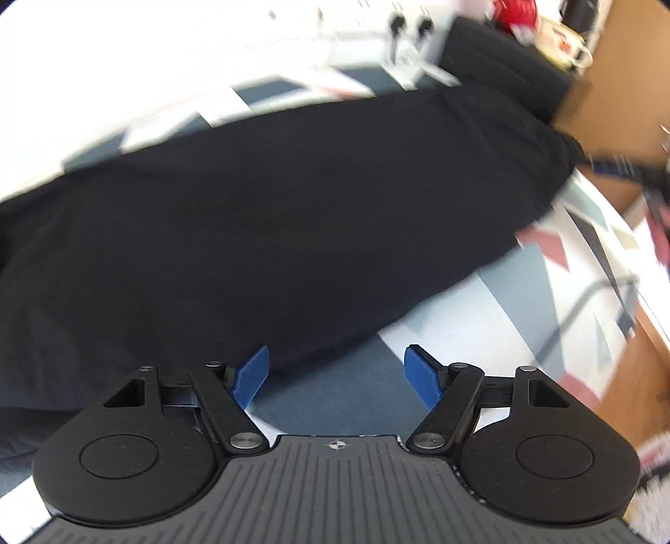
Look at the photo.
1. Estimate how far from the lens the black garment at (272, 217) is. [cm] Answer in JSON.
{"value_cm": 25.8}
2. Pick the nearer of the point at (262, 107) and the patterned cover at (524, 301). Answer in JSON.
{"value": "patterned cover at (524, 301)"}
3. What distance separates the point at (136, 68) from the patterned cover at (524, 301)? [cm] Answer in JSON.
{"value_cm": 53.0}
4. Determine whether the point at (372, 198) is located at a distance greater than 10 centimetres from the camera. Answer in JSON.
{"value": true}
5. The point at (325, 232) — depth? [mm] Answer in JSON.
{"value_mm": 252}
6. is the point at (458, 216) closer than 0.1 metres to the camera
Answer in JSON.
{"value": false}
